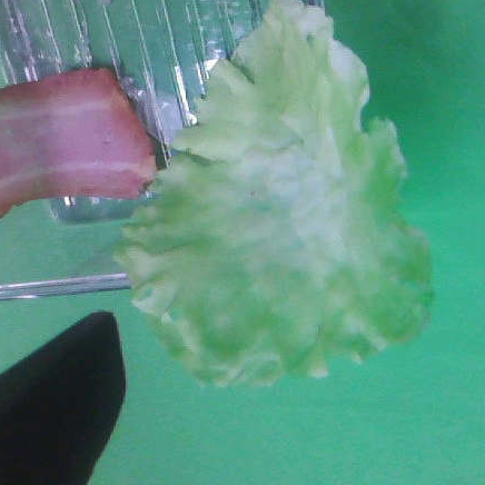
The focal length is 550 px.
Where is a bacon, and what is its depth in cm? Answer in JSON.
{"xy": [59, 135], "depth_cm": 20.8}
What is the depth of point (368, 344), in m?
0.141
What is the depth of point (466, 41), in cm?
19.0
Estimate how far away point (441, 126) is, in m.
0.200
